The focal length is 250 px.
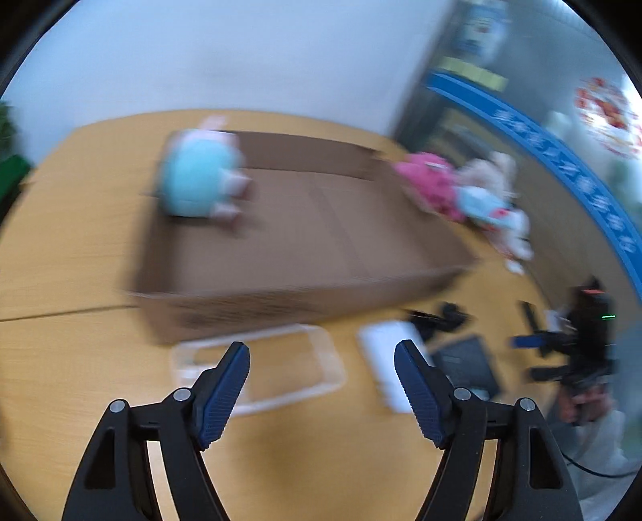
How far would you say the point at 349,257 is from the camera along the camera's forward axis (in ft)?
1.111

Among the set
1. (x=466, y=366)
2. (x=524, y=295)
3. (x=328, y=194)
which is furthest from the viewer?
(x=524, y=295)

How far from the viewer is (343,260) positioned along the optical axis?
0.331m

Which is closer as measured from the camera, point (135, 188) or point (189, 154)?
point (189, 154)

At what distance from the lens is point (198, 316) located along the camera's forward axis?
0.171 m

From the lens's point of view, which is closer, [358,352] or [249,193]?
[358,352]

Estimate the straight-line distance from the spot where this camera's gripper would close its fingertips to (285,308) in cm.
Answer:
8.3

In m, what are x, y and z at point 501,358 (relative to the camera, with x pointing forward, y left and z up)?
(0.326, -0.311, -0.140)

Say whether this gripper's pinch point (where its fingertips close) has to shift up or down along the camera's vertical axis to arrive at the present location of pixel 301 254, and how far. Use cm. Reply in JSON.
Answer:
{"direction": "up", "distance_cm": 6.4}

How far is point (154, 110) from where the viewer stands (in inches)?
21.51

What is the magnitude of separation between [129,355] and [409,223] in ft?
1.605

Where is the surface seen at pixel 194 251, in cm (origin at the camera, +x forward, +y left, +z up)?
(25.6, 14.5, 2.9)

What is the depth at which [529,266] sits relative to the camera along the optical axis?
2.117 ft

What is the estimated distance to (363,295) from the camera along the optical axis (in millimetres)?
242

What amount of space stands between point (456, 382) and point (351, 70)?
1.052 m

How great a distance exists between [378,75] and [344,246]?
93.0 cm

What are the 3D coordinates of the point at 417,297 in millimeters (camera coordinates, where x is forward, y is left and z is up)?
(322, -132, -28)

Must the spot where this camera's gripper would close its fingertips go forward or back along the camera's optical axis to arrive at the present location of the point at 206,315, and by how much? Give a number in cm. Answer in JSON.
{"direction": "forward", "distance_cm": 4.2}

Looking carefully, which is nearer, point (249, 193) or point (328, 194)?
point (249, 193)

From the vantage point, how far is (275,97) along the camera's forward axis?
0.720 meters

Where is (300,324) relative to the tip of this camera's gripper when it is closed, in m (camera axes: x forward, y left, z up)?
(0.119, 0.022, -0.014)

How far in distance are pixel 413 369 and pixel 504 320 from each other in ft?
1.511

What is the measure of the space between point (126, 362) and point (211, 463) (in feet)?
0.377

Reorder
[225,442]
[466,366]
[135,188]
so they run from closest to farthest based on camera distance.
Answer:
[225,442], [466,366], [135,188]

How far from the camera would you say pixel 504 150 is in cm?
63.5

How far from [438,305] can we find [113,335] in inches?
16.50

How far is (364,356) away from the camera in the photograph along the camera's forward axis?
252mm
